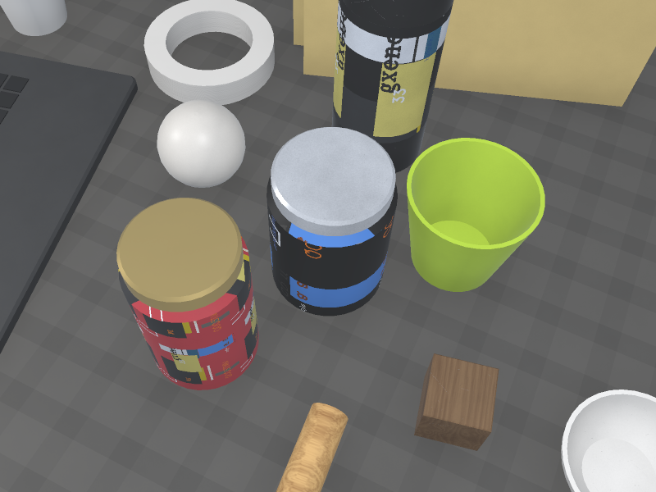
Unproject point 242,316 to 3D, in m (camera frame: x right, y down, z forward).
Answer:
(-0.050, 0.041, 0.403)

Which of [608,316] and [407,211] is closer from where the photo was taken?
[608,316]

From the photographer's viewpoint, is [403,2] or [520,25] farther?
[520,25]

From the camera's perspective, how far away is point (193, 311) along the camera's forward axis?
1.207ft

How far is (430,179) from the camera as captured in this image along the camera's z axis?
0.49 metres

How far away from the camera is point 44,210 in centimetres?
51.8

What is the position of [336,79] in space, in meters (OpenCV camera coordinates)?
(0.006, -0.123, 0.510)

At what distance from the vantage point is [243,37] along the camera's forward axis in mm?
638

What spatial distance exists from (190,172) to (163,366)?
14.8 cm

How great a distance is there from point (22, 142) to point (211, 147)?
17.0 cm

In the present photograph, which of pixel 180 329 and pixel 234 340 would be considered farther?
pixel 234 340

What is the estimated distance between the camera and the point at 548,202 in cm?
55.2

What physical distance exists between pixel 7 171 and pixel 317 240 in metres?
0.28

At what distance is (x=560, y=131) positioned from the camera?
0.59 metres

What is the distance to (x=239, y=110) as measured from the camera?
0.59 metres

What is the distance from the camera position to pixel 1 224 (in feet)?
1.68

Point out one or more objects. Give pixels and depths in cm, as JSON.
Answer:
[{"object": "jar", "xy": [190, 291], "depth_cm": 35.6}, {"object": "ball", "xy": [201, 143], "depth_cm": 49.7}]

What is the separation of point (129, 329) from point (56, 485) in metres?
0.11
